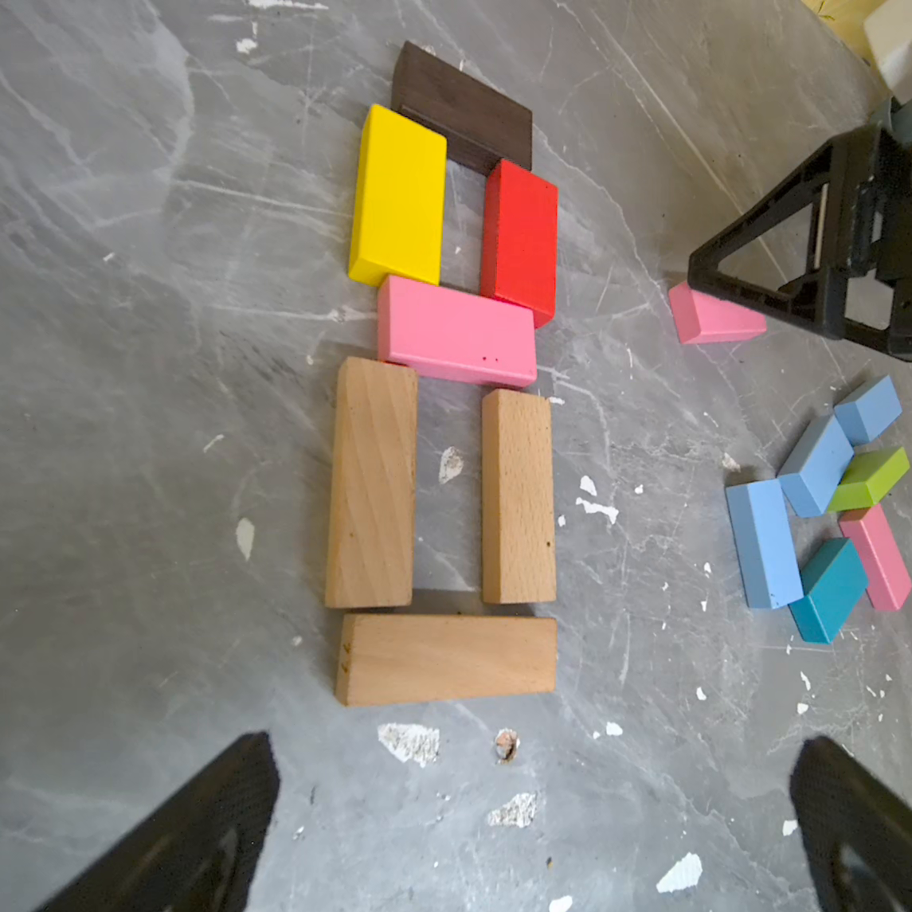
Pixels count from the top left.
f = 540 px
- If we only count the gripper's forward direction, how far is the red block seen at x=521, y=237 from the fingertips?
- 17.3cm.
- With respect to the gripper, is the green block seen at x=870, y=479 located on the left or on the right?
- Right.
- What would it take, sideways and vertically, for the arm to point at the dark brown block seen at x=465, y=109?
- 2.4cm left; 10.9cm up.
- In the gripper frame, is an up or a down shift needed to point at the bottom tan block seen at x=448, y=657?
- Down.
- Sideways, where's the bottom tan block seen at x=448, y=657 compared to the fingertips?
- 2.5cm left.
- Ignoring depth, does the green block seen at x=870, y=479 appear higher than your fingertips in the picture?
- Yes.
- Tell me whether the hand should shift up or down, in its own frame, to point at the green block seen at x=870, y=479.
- Down.
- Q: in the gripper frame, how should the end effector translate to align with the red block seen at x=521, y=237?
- 0.2cm left; 6.5cm up.
